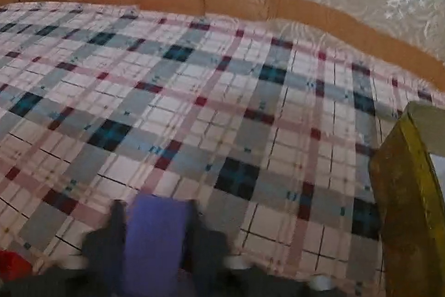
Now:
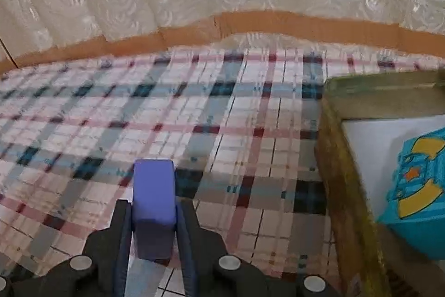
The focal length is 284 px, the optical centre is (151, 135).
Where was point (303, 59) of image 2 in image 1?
[352, 66]
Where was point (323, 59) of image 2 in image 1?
[370, 71]
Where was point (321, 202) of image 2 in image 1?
[375, 226]
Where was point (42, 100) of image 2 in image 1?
[48, 40]
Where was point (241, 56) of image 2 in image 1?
[290, 44]
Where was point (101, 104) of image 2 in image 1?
[126, 58]
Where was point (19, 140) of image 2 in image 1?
[16, 82]
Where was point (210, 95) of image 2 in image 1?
[260, 77]
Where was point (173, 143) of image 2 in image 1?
[221, 125]
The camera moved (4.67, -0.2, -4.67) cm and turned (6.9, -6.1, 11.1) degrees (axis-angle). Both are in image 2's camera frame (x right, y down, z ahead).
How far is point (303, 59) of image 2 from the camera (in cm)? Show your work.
Same point in image 1: (352, 66)
Lens distortion: too large to triangulate
Depth by eye ≈ 25.2 cm
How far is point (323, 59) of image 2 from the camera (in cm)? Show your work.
Same point in image 1: (370, 71)
Lens distortion: too large to triangulate
Depth by eye ≈ 24.2 cm
